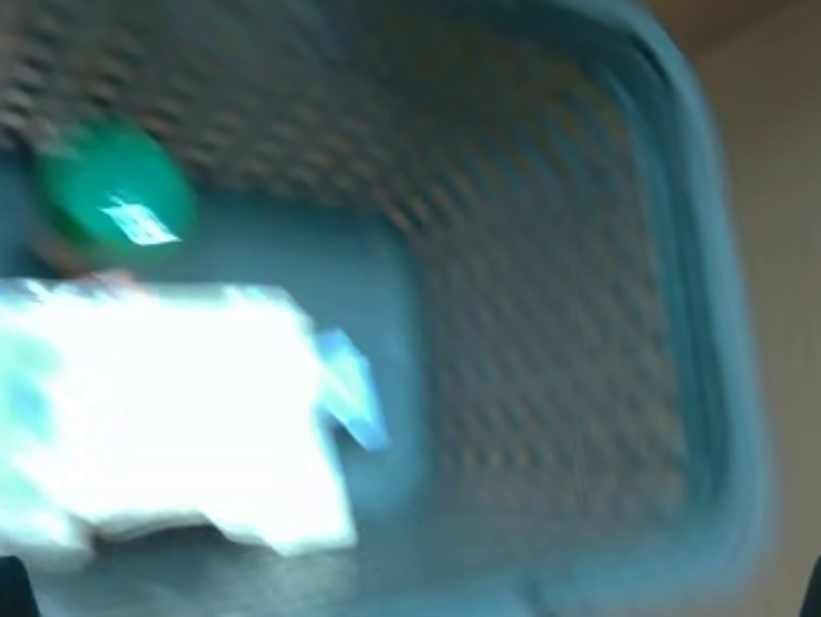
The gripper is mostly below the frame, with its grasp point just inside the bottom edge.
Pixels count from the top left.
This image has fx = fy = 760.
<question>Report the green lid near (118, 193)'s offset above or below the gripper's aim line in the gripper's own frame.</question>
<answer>3.6 centimetres down</answer>
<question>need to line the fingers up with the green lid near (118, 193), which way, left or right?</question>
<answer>left</answer>
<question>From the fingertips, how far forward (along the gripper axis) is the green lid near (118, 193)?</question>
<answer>30.4 centimetres</answer>
